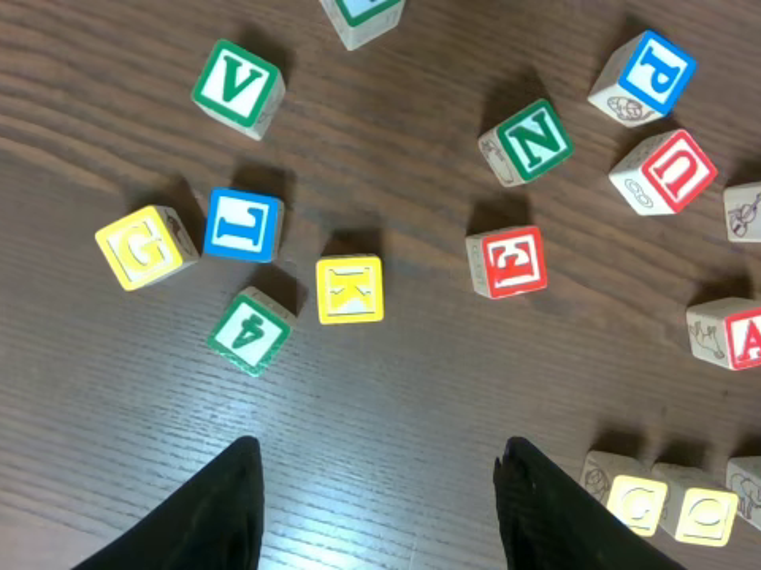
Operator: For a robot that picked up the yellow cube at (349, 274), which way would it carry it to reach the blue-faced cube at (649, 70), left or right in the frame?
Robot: right
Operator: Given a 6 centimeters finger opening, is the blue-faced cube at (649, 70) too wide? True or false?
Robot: false
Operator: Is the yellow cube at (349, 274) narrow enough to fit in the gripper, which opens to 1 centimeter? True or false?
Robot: false
